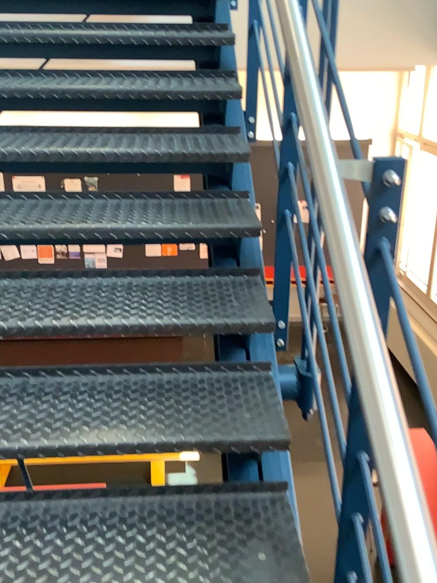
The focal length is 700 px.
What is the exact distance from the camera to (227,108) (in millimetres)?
2561

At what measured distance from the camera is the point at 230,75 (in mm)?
2687

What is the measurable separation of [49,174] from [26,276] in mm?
384

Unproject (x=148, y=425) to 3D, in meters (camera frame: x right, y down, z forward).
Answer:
(-0.17, 0.31, 1.65)

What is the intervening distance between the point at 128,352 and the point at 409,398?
1.01m

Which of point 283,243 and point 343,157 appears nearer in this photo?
point 343,157

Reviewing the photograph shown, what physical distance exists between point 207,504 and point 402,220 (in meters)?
0.83

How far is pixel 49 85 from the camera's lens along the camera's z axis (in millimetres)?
2500

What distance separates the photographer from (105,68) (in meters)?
2.67

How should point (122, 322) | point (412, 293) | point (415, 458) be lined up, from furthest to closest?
1. point (122, 322)
2. point (412, 293)
3. point (415, 458)

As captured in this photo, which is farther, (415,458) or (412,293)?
(412,293)

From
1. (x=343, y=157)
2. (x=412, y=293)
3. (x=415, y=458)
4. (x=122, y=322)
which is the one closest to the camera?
(x=415, y=458)

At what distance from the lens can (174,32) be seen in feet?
9.43

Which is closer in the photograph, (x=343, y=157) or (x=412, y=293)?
(x=412, y=293)

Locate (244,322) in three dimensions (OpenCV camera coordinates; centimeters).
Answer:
(7, 8, 186)

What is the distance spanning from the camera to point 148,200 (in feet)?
7.14

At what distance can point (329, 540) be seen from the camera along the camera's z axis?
148cm

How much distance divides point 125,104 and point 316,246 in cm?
122

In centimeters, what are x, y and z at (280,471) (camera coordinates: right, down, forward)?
(15, 44, 172)

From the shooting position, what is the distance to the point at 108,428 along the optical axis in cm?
164

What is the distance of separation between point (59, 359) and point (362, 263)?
0.94 m

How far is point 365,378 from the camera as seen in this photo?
0.79 m

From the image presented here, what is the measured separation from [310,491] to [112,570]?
1.48 feet
